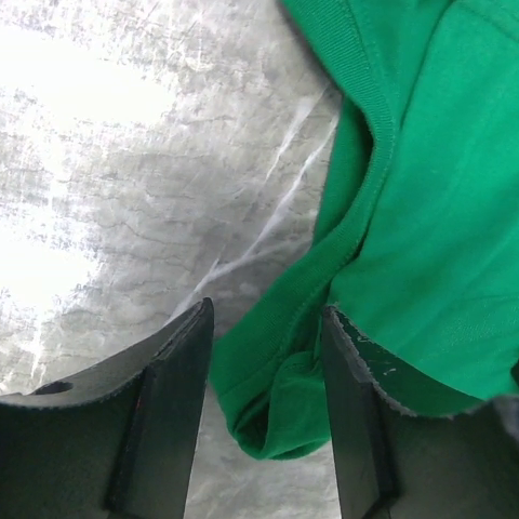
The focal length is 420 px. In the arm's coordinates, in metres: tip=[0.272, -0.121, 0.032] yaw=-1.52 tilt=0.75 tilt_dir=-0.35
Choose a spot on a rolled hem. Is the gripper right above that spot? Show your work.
Rolled hem: pixel (284, 378)
Where the gripper would land: (249, 295)
Offset right in the image: about 0.012 m
Offset up in the image: about -0.034 m
Image right, in the arm's axes = (cos(yaw), sin(yaw)) = (cos(-1.52), sin(-1.52)) = (0.051, -0.999)
Image up, in the arm's axes = (-sin(yaw), cos(yaw)) = (0.999, 0.051)
Move = offset right * image right + offset up * image up = 0.012 * (0.051, -0.999) + (-0.034) * (0.999, 0.051) = (-0.033, -0.014) m
Target = tip + move = (0.272, -0.121) + (-0.033, -0.014) = (0.239, -0.135) m
Distance to move = sqrt((-0.033)^2 + (-0.014)^2) = 0.036 m
Lined up (within 0.02 m)? 0.036 >= 0.02, so no
